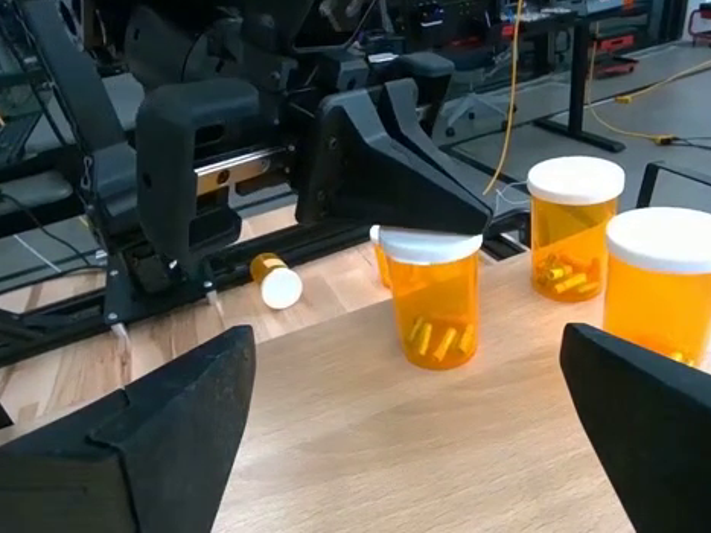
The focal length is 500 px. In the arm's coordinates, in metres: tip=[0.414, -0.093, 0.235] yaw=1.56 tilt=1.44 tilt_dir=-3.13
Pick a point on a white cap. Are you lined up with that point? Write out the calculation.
White cap: at (675, 241)
Going straight down, the gripper lands: below the image
Gap right in the image: about 0.100 m
Gap up in the image: about 0.078 m
Image right, in the arm's axes = (cos(yaw), sin(yaw)) = (cos(1.56), sin(1.56)) = (0.011, 1.000)
Image up, in the arm's axes = (-sin(yaw), cos(yaw)) = (-1.000, 0.011)
Move = gap right * image right + gap up * image up = 0.100 * (0.011, 1.000) + 0.078 * (-1.000, 0.011) = (-0.077, 0.101) m
Goal = tip + move = (0.414, -0.093) + (-0.077, 0.101) = (0.337, 0.008) m
Distance to move = sqrt((-0.077)^2 + 0.101^2) = 0.127 m
Lined up (within 0.02 m)? 0.127 >= 0.02, so no
